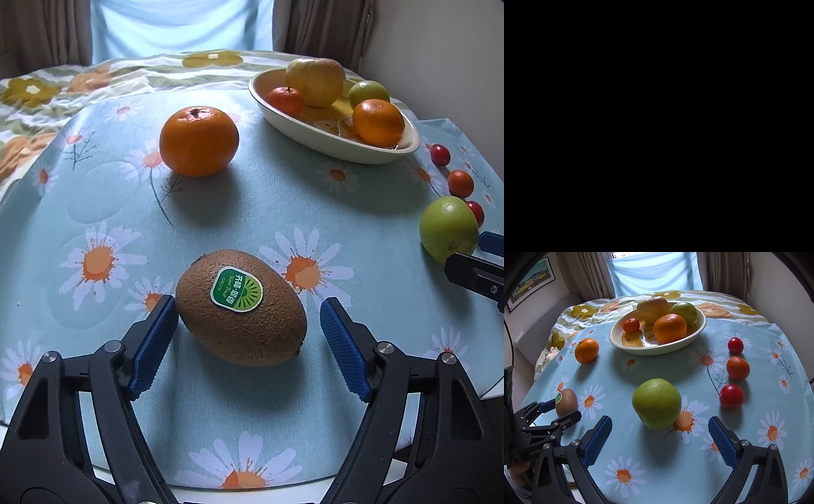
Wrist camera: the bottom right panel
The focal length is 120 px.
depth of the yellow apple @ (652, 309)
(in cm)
About 20.6 cm.
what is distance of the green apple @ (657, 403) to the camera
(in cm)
About 10.4 cm.
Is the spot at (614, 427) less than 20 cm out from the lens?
Yes.
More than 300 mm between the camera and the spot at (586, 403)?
No.
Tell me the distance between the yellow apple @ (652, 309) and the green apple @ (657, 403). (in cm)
About 19.7 cm.
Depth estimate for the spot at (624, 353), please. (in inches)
About 8.8 in.
